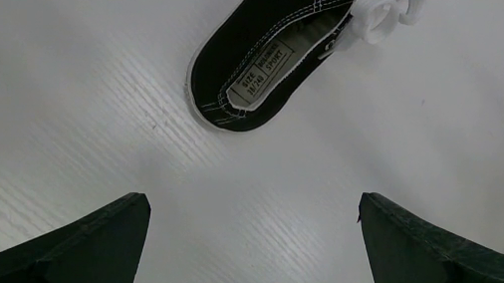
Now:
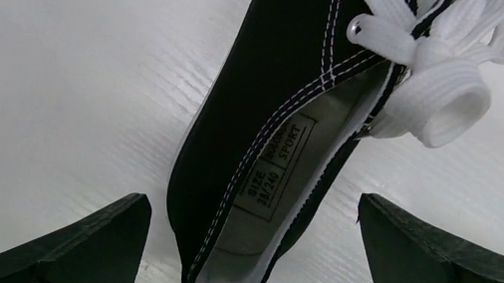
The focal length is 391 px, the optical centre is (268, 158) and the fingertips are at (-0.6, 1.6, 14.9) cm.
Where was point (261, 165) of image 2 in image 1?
[254, 69]
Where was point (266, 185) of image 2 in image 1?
[254, 83]
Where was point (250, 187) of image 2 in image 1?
[244, 81]
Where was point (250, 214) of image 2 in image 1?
[241, 97]
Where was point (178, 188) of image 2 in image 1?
[200, 67]
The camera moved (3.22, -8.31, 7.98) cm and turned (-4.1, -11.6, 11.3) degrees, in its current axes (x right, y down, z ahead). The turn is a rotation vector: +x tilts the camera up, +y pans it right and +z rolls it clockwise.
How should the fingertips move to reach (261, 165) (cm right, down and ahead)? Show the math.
Match in image 1: (254, 69)
Lens distortion: small
Corrected for the turn = (254, 69) rotated by (4.1, 11.6, -11.3) degrees = (313, 35)
Disparity in y = 35 − 165 = -130 px
Pixels from centre = 35 − 158 = -123 px
Depth = (focal length × move down − pixels from centre × move ahead) ÷ disparity = (391 × (-8.31) − (-123) × 7.98) ÷ (-130) = (-3249.21 − (-981.54)) ÷ (-130) = -2267.67 ÷ (-130) = 17.4 cm
Right of the camera = (x − centre x) × depth ÷ focal length = (261 − 268) × 17.4 ÷ 391 = -0.3 cm
Down from the camera = (y − centre y) × depth ÷ focal length = (165 − 158) × 17.4 ÷ 391 = 0.3 cm
From the fingertips = (right, down, depth) − fingertips = (-0.3, 0.3, 17.4) − (-0.6, 1.6, 14.9) = (0.3, -1.3, 2.5) cm
Would closing now pinch that exact spot? no
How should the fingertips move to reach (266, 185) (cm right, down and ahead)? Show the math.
Match in image 1: (254, 83)
Lens distortion: small
Corrected for the turn = (254, 83) rotated by (4.1, 11.6, -11.3) degrees = (316, 49)
Disparity in y = 49 − 185 = -136 px
Pixels from centre = 49 − 158 = -109 px
Depth = (focal length × move down − pixels from centre × move ahead) ÷ disparity = (391 × (-8.31) − (-109) × 7.98) ÷ (-136) = (-3249.21 − (-869.82)) ÷ (-136) = -2379.39 ÷ (-136) = 17.5 cm
Right of the camera = (x − centre x) × depth ÷ focal length = (266 − 268) × 17.5 ÷ 391 = -0.1 cm
Down from the camera = (y − centre y) × depth ÷ focal length = (185 − 158) × 17.5 ÷ 391 = 1.2 cm
From the fingertips = (right, down, depth) − fingertips = (-0.1, 1.2, 17.5) − (-0.6, 1.6, 14.9) = (0.5, -0.4, 2.6) cm
Would closing now pinch that exact spot? no
